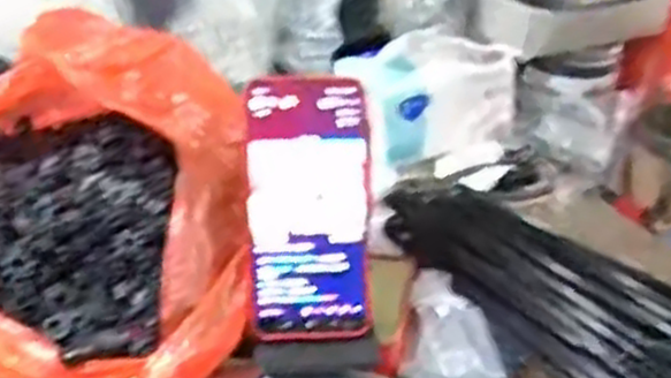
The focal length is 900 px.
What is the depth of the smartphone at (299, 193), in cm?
57.3
